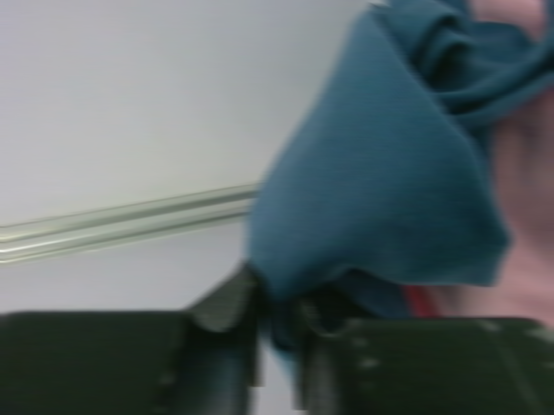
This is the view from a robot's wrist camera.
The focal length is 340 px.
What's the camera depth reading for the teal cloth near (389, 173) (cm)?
Seen from the camera, the teal cloth near (389, 173) lies at a depth of 9 cm.
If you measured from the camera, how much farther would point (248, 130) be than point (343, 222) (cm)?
From the camera, point (248, 130) is more distant than point (343, 222) by 22 cm.
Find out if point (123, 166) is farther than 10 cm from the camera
yes
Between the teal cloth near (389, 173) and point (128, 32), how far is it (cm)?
A string stretched from point (128, 32) to the teal cloth near (389, 173) would measure 21 cm.
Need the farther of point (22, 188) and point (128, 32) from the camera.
For point (22, 188) versus point (128, 32), the deeper object is point (22, 188).
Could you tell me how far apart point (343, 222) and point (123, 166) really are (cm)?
The straight-line distance between point (343, 222) and point (123, 166) is 27 cm.
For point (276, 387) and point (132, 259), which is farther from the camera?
When point (276, 387) and point (132, 259) are compared by camera distance, the farther is point (132, 259).
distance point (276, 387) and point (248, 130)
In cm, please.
The estimated distance from point (248, 130) to point (276, 387) is 23 cm.
